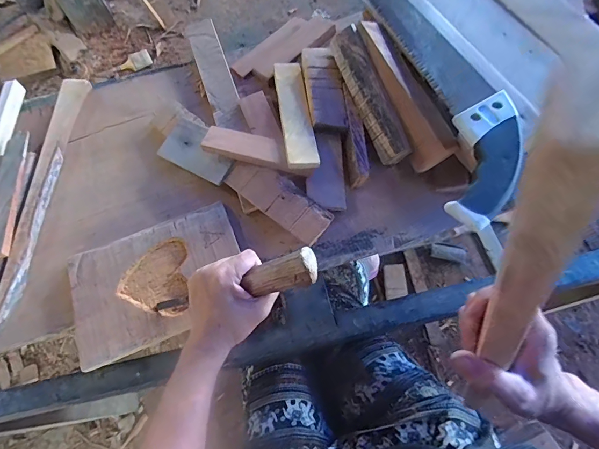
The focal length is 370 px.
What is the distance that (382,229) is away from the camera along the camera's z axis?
1.628 ft

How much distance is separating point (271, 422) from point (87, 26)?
183.7 centimetres

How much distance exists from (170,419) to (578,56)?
1.961 ft

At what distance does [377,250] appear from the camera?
48.7 centimetres

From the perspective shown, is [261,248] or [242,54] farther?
[242,54]

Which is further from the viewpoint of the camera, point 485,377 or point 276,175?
point 276,175

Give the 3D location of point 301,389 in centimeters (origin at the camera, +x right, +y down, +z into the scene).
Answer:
(0.2, 22.6, 50.6)

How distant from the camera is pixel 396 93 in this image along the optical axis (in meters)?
0.491

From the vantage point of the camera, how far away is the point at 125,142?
564 mm

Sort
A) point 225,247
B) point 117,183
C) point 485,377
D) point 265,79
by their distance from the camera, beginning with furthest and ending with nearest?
point 265,79 > point 117,183 > point 225,247 > point 485,377

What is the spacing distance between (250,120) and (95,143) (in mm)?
254

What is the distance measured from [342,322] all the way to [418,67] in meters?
0.342

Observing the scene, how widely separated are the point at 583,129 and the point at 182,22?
6.197 ft

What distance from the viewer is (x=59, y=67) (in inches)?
59.86

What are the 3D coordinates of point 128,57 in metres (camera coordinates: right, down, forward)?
(-0.753, -0.736, 1.562)

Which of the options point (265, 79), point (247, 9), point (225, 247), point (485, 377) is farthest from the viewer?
point (247, 9)

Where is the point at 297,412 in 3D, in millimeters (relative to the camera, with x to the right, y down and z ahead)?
(-3, 244, 477)

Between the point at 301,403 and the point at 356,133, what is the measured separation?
14.64 inches

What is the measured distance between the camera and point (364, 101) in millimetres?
515

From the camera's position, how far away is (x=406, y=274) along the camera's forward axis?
1.144m

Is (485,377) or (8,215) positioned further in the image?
(8,215)

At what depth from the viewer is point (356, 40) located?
527mm

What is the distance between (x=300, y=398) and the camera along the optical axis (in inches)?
19.49
